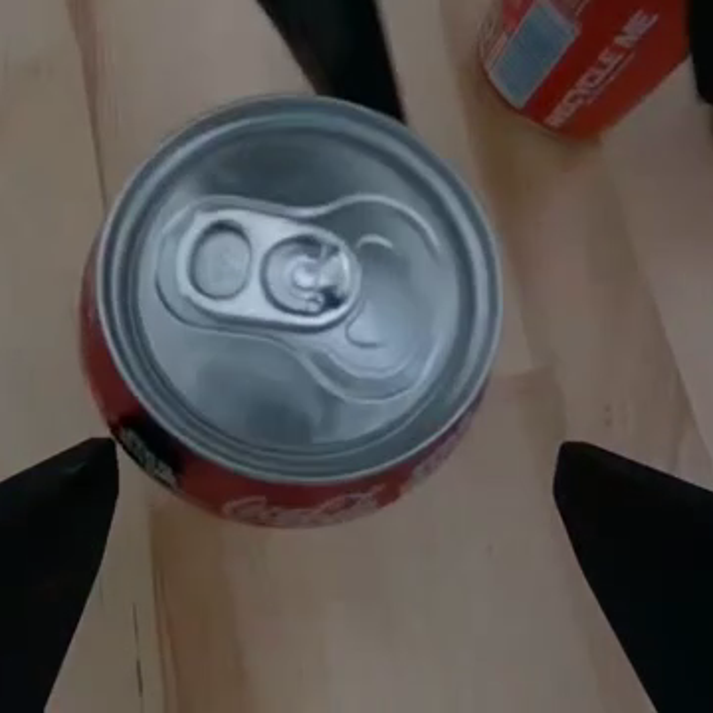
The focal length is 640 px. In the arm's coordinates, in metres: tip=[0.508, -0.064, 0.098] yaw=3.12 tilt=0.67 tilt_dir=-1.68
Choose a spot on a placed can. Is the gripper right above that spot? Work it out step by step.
Placed can: pixel (292, 307)
Going straight down, the gripper lands at: (344, 474)
Error right in the picture ~ -0.011 m
Error up in the picture ~ 0.017 m
Picture right, in the arm's axes = (cos(yaw), sin(yaw)) = (cos(3.12), sin(3.12)) = (-1.000, 0.022)
Picture up, in the arm's axes = (-sin(yaw), cos(yaw)) = (-0.022, -1.000)
Move = error right * picture right + error up * picture up = -0.011 * (-1.000, 0.022) + 0.017 * (-0.022, -1.000) = (0.011, -0.017) m
Target = tip + move = (0.508, -0.064) + (0.011, -0.017) = (0.519, -0.081) m
Distance to move = sqrt(0.011**2 + (-0.017)**2) = 0.02025 m
Lined up (within 0.02 m)? 0.02025 >= 0.02, so no
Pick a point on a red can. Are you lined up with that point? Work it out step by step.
Red can: pixel (579, 56)
Going straight down, the gripper lands at: (344, 474)
Error right in the picture ~ 0.084 m
Error up in the picture ~ 0.136 m
Picture right, in the arm's axes = (cos(yaw), sin(yaw)) = (cos(3.12), sin(3.12)) = (-1.000, 0.022)
Picture up, in the arm's axes = (-sin(yaw), cos(yaw)) = (-0.022, -1.000)
Move = error right * picture right + error up * picture up = 0.084 * (-1.000, 0.022) + 0.136 * (-0.022, -1.000) = (-0.087, -0.134) m
Target = tip + move = (0.508, -0.064) + (-0.087, -0.134) = (0.421, -0.198) m
Distance to move = sqrt((-0.087)**2 + (-0.134)**2) = 0.160 m
Lined up (within 0.02 m)? 0.160 >= 0.02, so no
